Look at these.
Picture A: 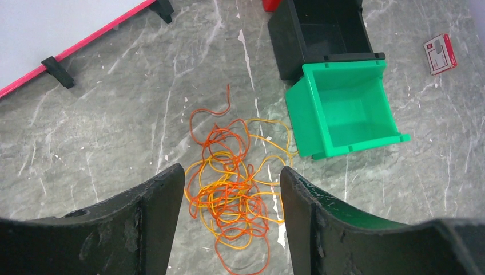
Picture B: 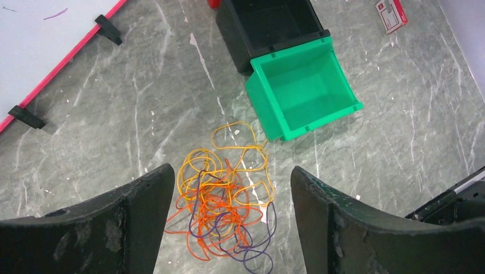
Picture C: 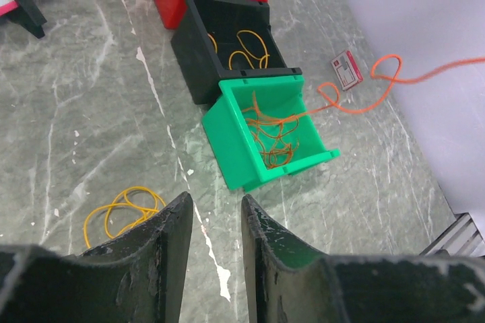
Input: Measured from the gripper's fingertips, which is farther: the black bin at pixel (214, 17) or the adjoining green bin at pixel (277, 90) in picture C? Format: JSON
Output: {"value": "black bin"}
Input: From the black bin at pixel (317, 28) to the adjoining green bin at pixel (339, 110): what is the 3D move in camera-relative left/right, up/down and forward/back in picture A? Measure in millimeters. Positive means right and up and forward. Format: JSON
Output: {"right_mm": 29, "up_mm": -146, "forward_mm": -20}
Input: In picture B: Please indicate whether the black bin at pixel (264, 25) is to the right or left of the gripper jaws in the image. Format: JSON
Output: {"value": "right"}
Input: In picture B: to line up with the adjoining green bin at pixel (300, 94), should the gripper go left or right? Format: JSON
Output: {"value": "right"}
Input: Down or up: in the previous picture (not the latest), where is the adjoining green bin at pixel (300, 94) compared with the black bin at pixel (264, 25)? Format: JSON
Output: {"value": "down"}
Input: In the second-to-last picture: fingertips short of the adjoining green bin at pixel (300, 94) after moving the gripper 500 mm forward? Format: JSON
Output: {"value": false}
